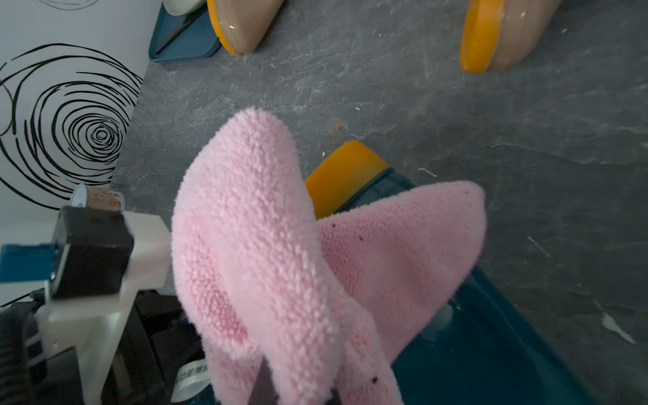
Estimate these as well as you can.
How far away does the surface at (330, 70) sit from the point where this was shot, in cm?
approx. 29.5 centimeters
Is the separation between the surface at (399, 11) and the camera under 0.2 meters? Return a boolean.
false
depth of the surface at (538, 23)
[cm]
approx. 16.0 centimeters
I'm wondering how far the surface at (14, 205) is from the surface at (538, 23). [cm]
approx. 75.6 centimeters
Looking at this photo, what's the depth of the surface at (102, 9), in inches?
approx. 18.8 inches
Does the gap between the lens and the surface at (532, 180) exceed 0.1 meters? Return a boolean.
true
